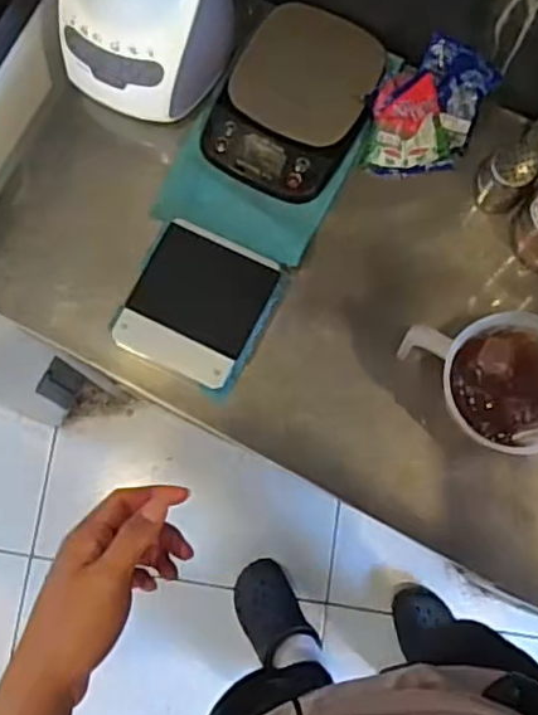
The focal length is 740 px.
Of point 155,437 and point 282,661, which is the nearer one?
point 282,661

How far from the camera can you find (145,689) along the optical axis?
53.61 inches

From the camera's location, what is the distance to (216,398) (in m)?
0.751

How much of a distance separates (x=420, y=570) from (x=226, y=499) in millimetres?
387

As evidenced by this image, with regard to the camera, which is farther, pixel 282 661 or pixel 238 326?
pixel 282 661

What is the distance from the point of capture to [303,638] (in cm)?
130.2

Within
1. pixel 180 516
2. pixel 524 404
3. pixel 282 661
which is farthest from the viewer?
pixel 180 516

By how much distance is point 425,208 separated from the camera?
0.807 m

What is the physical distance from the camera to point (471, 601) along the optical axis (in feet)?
4.425

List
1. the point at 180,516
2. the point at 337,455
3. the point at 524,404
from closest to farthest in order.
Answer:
the point at 524,404
the point at 337,455
the point at 180,516

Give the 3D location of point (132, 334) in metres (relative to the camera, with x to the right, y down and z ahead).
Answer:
(-0.139, -0.024, 0.750)

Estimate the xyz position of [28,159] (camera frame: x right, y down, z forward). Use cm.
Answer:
(-26.8, -22.1, 81.9)

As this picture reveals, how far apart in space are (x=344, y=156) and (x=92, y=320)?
338 mm

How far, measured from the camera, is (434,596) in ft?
4.495

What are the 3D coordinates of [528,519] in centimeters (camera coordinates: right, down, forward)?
(25.0, 15.6, 71.9)

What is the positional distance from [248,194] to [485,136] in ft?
0.861

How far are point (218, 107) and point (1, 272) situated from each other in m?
0.294

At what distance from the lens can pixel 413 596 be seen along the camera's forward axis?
1.380 metres

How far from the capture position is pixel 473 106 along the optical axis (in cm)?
77.8

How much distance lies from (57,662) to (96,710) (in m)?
1.042

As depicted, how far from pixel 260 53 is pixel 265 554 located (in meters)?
0.932

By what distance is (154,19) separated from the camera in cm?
72.3

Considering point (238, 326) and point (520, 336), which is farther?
point (238, 326)
